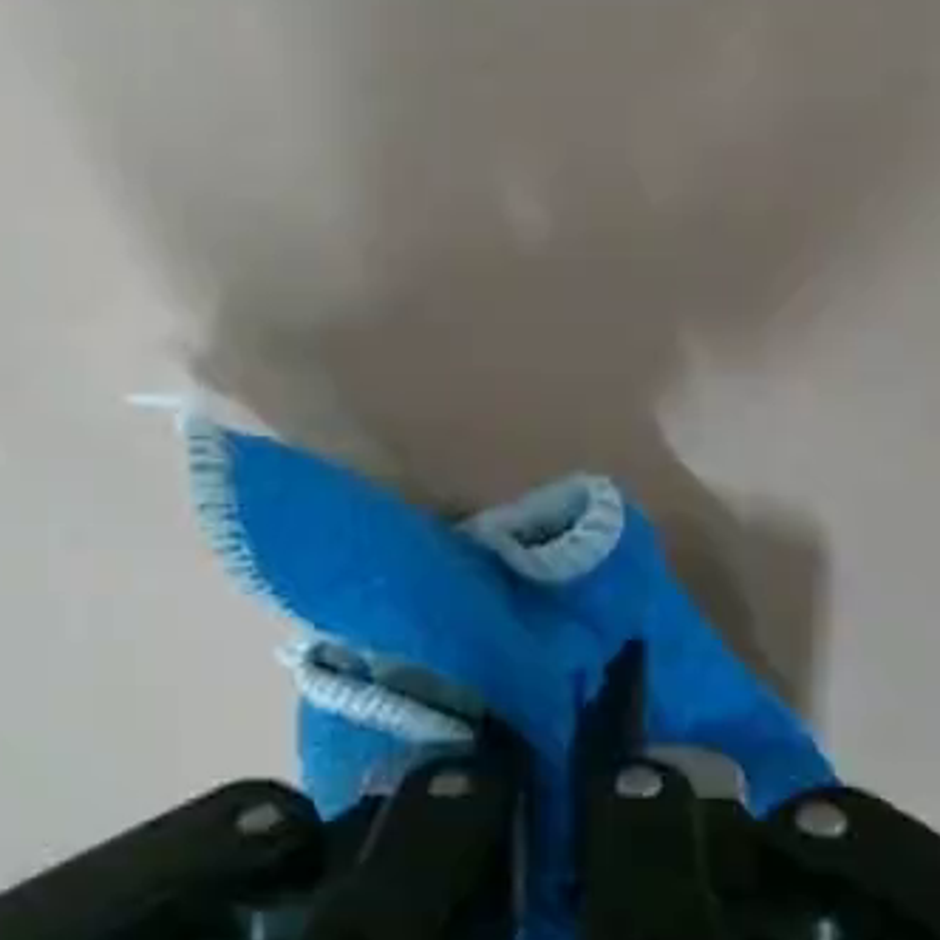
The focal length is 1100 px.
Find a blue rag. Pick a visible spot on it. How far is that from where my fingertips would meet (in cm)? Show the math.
Where the fingertips would meet: pixel (578, 694), depth ≈ 15.6 cm
Blue rag: pixel (434, 621), depth ≈ 12.2 cm
Forward = object depth - fingertip depth = 12.2 - 15.6 = -3.4 cm
Right of the fingertips ≈ -1.4 cm
Down from the fingertips ≈ -1.9 cm
Distance = √(forward² + right² + down²) = √((-3.4)² + (-1.4)² + (-1.9)²) = 4.1 cm
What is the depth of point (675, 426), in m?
0.175
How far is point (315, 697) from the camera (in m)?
0.131
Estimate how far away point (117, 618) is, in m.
0.185
